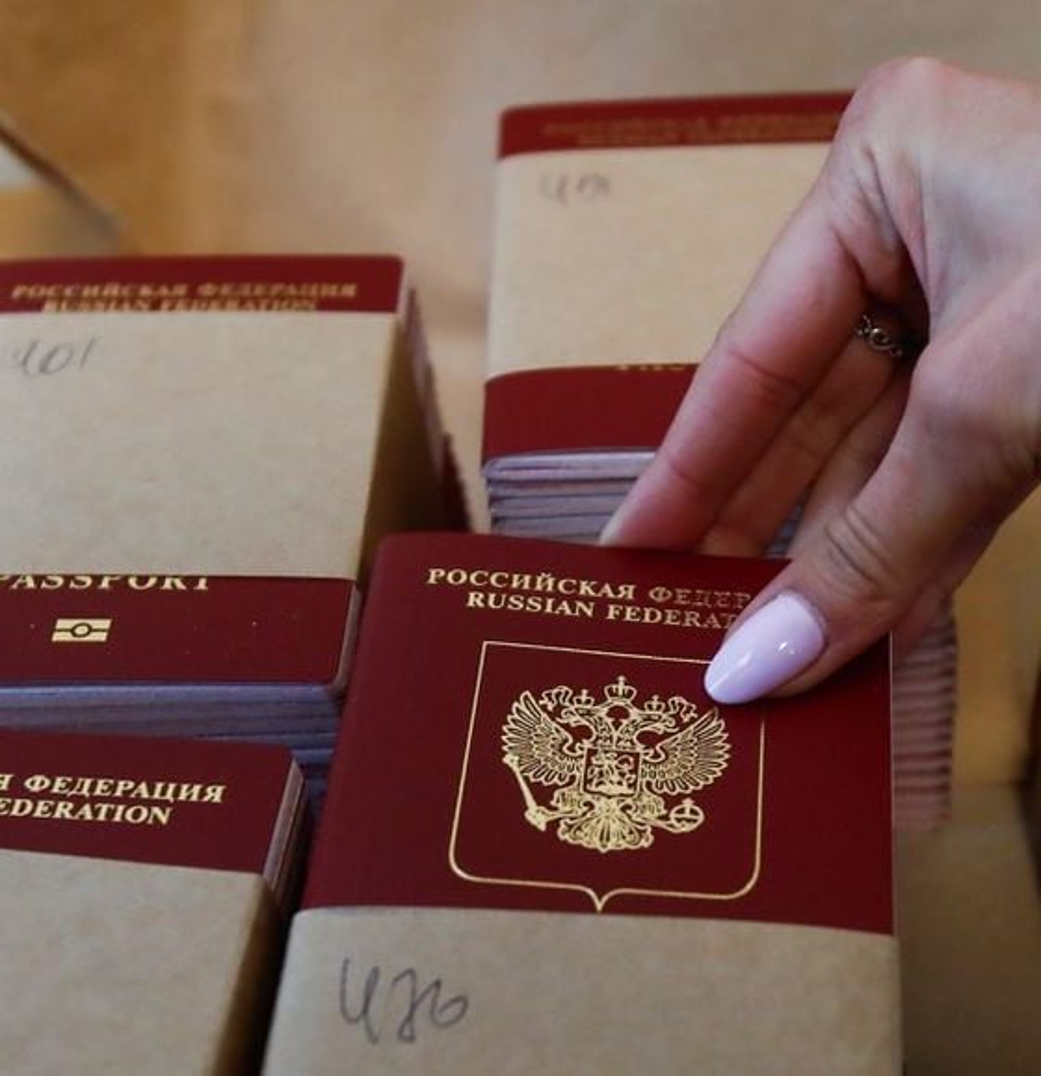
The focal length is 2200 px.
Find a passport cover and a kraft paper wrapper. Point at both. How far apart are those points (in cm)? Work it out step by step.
Passport cover: pixel (586, 814), depth ≈ 34.4 cm
Kraft paper wrapper: pixel (632, 248), depth ≈ 43.7 cm
Gap across the image ≈ 10.2 cm
Depth gap = 43.7 − 34.4 = 9.3 cm
Distance = √(gap across the image² + depth gap²) = √(10.2² + 9.3²) = 13.8 cm
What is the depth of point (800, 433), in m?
0.417
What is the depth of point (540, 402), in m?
0.409
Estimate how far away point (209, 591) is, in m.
0.378
